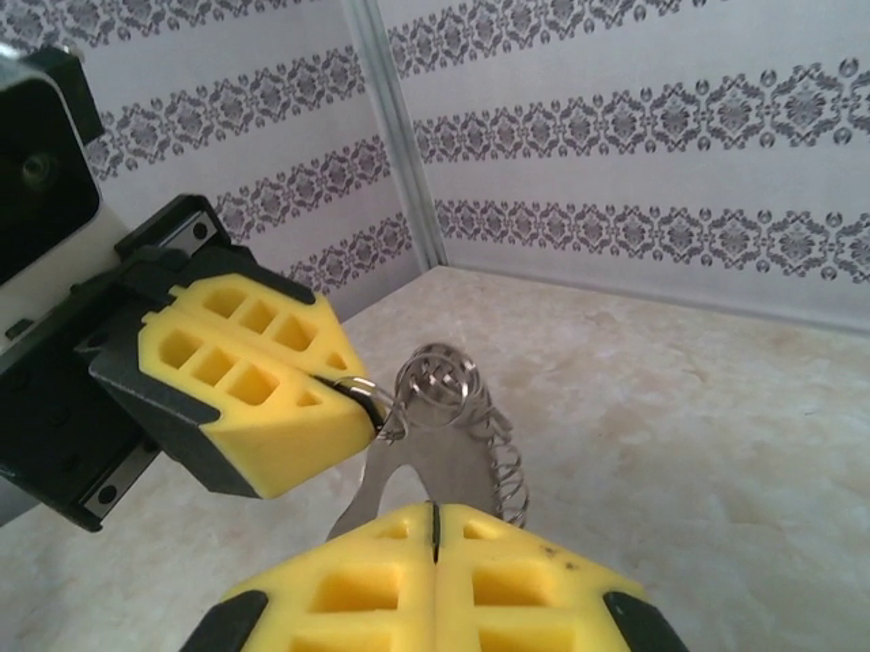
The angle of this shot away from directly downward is 63 degrees.
